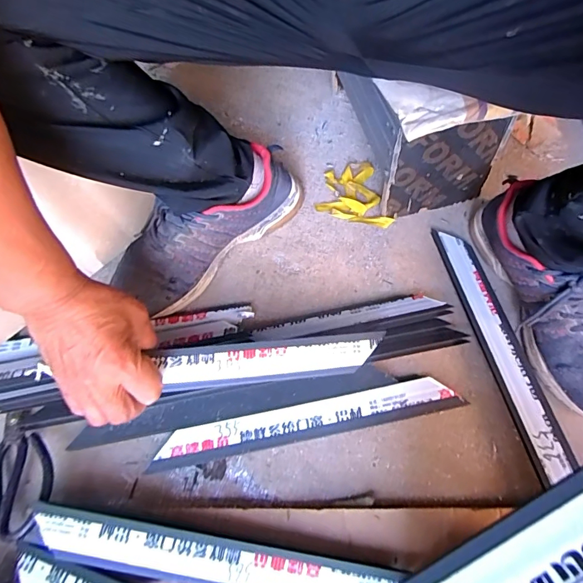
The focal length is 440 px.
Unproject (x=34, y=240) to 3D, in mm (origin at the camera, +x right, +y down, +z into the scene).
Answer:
(-189, -39, 341)

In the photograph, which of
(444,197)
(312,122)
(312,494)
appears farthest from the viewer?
(312,122)

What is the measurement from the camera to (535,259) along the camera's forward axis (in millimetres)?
434

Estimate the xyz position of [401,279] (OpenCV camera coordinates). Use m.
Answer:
(0.142, -0.017, 0.545)

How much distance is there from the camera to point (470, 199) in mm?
583

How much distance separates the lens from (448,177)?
1.743 ft

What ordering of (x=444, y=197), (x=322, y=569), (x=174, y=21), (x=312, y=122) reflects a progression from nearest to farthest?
1. (x=174, y=21)
2. (x=322, y=569)
3. (x=444, y=197)
4. (x=312, y=122)

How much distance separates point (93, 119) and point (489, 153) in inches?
16.84

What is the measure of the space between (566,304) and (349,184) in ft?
1.05

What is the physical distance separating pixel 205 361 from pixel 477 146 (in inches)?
15.38

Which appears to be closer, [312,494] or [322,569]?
[322,569]

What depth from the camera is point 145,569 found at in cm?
43.4

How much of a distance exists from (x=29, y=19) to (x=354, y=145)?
45.1 cm

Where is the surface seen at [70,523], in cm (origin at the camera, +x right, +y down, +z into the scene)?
(-19.9, 21.1, 43.3)

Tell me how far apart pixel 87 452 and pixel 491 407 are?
0.44m

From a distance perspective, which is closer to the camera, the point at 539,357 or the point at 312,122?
the point at 539,357

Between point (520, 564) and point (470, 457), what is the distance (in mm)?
381

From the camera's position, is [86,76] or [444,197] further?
[444,197]

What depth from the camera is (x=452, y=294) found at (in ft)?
1.73

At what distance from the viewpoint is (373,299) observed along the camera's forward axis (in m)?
0.54

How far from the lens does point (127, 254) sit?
560 mm

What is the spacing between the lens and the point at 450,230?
570mm

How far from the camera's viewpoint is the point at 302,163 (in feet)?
2.12
